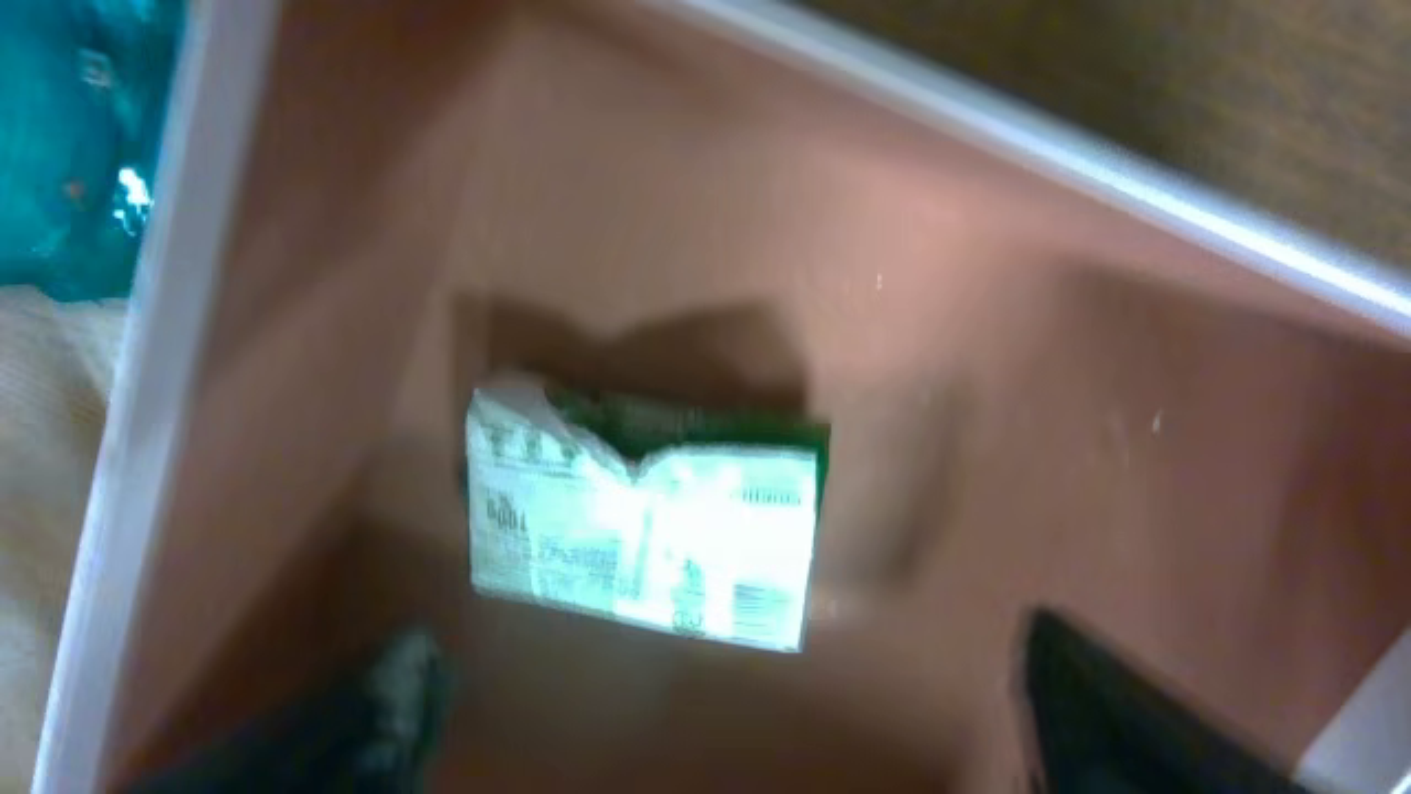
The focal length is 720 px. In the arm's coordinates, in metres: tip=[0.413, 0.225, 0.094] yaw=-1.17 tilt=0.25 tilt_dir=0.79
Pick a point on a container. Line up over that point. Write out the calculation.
Container: at (669, 199)
Going straight down, the gripper lands at: (728, 490)
Offset right in the image ≈ -0.018 m
Offset up in the image ≈ 0.065 m
Image right, in the arm's axes = (cos(yaw), sin(yaw)) = (cos(-1.17), sin(-1.17)) = (0.390, -0.921)
Image up, in the arm's axes = (-sin(yaw), cos(yaw)) = (0.921, 0.390)
Move = offset right × image right + offset up × image up = -0.018 × (0.390, -0.921) + 0.065 × (0.921, 0.390) = (0.053, 0.042) m
New position = tip + move = (0.413, 0.225) + (0.053, 0.042) = (0.466, 0.267) m
Distance to move = √(0.053² + 0.042²) = 0.068 m
Lined up already (within 0.02 m)? 0.068 ≥ 0.02, so no
